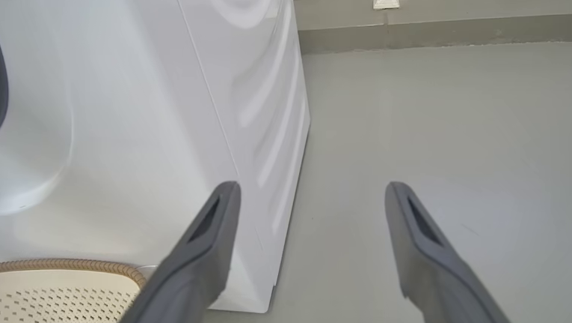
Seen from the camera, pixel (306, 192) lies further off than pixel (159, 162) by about 373 millimetres.
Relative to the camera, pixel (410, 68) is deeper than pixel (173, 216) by 596 millimetres.
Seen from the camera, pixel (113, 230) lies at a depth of 403 millimetres.
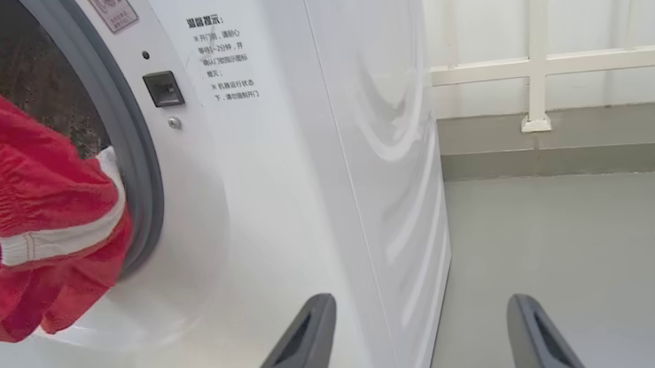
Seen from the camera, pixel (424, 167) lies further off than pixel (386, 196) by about 182 millimetres.
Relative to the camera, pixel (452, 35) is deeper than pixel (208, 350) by 742 millimetres.
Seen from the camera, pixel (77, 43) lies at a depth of 339 millimetres.
